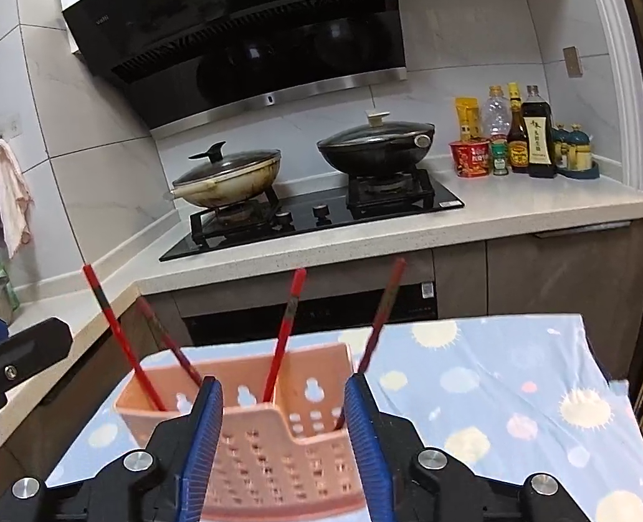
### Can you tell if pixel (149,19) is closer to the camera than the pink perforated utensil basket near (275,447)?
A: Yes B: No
B

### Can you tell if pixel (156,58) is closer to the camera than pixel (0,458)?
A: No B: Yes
A

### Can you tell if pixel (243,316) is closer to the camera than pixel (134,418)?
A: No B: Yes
A

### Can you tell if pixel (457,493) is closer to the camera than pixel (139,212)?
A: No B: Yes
B

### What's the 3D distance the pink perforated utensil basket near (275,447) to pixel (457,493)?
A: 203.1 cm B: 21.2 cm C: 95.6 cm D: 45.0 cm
B

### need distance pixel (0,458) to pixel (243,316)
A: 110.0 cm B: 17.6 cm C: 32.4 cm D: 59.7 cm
D

